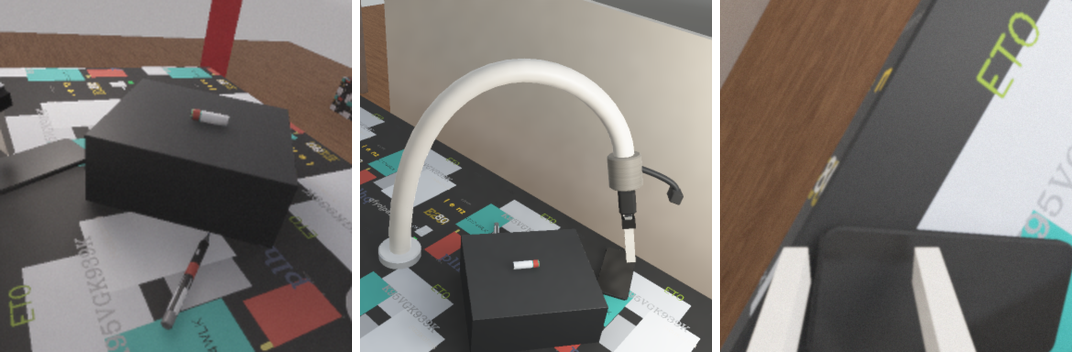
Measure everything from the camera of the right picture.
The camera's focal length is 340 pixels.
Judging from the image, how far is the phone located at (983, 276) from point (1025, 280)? Around 27mm, point to point.
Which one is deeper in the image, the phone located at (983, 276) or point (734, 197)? Point (734, 197) is the farther one.
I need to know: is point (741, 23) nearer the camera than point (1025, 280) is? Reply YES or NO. NO
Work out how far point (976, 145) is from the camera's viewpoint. 185mm or so.
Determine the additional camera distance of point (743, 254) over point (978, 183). 811mm more distance.
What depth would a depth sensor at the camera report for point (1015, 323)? It's about 200mm away.
